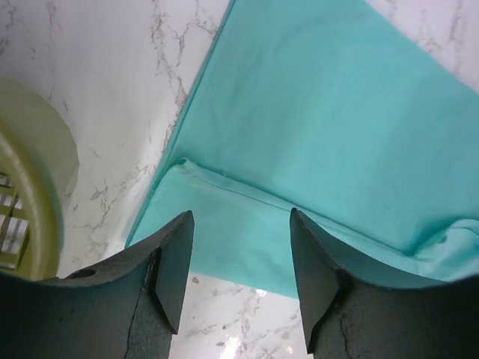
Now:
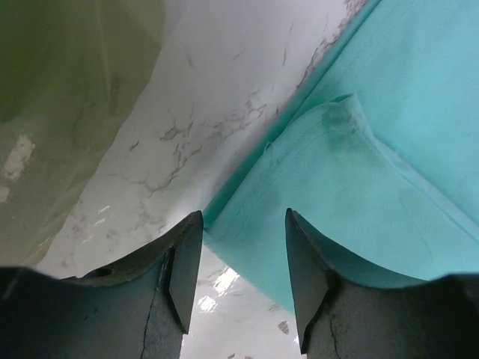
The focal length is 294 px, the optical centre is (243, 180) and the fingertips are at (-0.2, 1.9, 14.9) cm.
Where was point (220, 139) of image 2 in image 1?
[126, 190]
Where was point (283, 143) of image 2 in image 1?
[162, 186]
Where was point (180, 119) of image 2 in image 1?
[99, 185]
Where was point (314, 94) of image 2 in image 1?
[172, 154]
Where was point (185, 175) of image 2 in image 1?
[112, 215]
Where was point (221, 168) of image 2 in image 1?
[132, 206]
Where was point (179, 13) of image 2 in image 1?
[82, 128]
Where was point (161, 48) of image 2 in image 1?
[77, 147]
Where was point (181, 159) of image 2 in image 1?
[106, 207]
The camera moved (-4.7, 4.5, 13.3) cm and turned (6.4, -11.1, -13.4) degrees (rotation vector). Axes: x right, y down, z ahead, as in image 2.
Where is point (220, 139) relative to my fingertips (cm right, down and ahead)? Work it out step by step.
Same point in image 1: (126, 190)
Lens distortion: small
Corrected for the turn = (126, 190) rotated by (-6.4, 11.1, 13.4) degrees = (184, 202)
Disparity in y = 202 − 139 = 63 px
Pixels from centre = 202 − 180 = 22 px
Depth = (focal length × move down − pixels from centre × move ahead) ÷ disparity = (294 × 4.5 − 22 × 13.3) ÷ 63 = (1323 − 292.6) ÷ 63 = 1030.4 ÷ 63 = 16.4 cm
Right of the camera = (x − centre x) × depth ÷ focal length = (220 − 243) × 16.4 ÷ 294 = -1.3 cm
Down from the camera = (y − centre y) × depth ÷ focal length = (139 − 180) × 16.4 ÷ 294 = -2.3 cm
Offset = (right, down, depth) − fingertips = (-1.3, -2.3, 16.4) − (-0.2, 1.9, 14.9) = (-1.1, -4.2, 1.5) cm
Between the fingers? no
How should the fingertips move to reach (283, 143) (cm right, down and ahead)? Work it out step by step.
Same point in image 1: (162, 186)
Lens distortion: small
Corrected for the turn = (162, 186) rotated by (-6.4, 11.1, 13.4) degrees = (217, 206)
Disparity in x = 217 − 283 = -66 px
Pixels from centre = 217 − 243 = -26 px
Depth = (focal length × move right − pixels from centre × move ahead) ÷ disparity = (294 × (-4.7) − (-26) × 13.3) ÷ (-66) = (-1381.8 − (-345.8)) ÷ (-66) = -1036 ÷ (-66) = 15.7 cm
Right of the camera = (x − centre x) × depth ÷ focal length = (283 − 243) × 15.7 ÷ 294 = 2.1 cm
Down from the camera = (y − centre y) × depth ÷ focal length = (143 − 180) × 15.7 ÷ 294 = -2.0 cm
Offset = (right, down, depth) − fingertips = (2.1, -2.0, 15.7) − (-0.2, 1.9, 14.9) = (2.3, -3.9, 0.8) cm
Between the fingers? no
